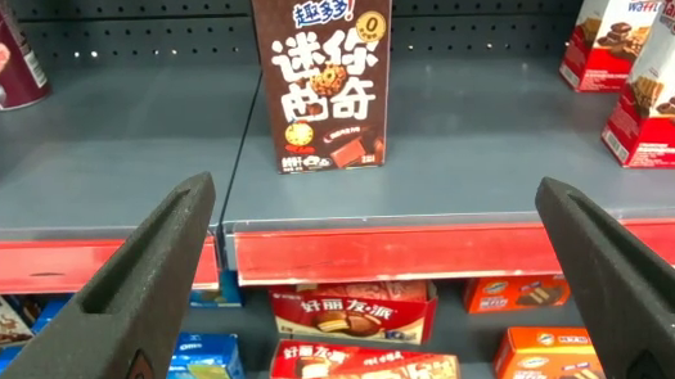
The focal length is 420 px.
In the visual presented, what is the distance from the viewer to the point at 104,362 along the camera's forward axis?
0.215 ft

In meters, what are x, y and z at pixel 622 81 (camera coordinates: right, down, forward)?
(0.299, -0.113, 0.428)

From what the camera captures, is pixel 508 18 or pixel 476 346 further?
pixel 476 346

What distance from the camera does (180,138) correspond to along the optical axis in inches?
15.63

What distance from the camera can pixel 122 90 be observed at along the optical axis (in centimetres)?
47.3

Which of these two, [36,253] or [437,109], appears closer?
[36,253]

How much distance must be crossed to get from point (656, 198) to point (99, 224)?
0.420 metres

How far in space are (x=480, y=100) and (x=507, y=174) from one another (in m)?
0.121

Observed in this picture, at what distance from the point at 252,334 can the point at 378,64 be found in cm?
51.9

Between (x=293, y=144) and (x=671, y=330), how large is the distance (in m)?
0.279

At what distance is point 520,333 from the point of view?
22.16 inches

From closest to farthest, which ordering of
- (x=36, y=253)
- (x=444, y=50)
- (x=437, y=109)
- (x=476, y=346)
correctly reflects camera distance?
(x=36, y=253), (x=437, y=109), (x=444, y=50), (x=476, y=346)

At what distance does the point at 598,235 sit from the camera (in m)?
0.093

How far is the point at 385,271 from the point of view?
0.995 feet

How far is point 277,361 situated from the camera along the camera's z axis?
0.532m

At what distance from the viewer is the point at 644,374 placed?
0.247ft

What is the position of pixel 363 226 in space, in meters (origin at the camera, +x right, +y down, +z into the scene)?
(0.019, 0.027, 0.303)

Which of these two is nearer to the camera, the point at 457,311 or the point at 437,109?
the point at 437,109

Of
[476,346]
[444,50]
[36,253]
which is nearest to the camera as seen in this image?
[36,253]

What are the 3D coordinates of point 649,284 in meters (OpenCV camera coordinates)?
(0.064, 0.019, 0.082)

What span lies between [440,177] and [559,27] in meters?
0.297

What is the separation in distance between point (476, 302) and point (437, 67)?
39.4 cm

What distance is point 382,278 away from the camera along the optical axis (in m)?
0.305
